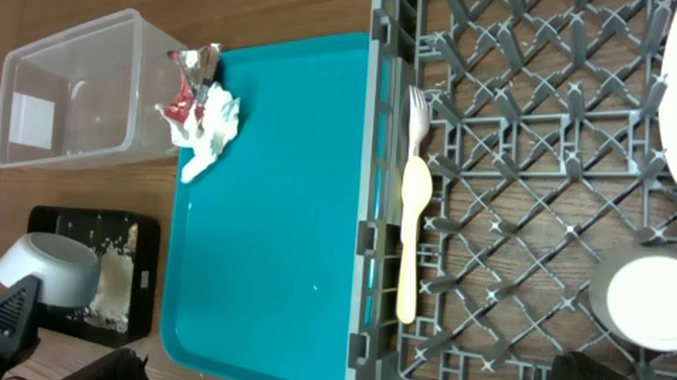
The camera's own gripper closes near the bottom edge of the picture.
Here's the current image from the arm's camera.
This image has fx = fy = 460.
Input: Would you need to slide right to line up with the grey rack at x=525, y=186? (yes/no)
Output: yes
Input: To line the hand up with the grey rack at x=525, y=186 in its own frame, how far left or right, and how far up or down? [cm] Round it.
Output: 16 centimeters to the right / 8 centimeters down
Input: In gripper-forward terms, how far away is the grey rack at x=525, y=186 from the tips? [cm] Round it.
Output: about 31 centimeters
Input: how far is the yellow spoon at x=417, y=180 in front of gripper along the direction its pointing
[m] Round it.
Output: about 0.32 meters
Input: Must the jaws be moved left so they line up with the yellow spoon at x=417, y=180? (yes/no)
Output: no
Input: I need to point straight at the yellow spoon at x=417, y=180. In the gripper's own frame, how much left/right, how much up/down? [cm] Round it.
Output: 6 centimeters to the right / 8 centimeters down
